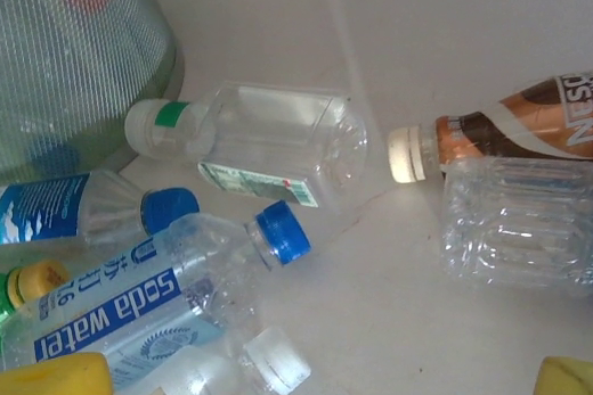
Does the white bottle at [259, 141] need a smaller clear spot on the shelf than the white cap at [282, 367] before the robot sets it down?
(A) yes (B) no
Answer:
(B)
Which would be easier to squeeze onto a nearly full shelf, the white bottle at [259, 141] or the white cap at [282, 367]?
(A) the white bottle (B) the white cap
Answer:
(B)
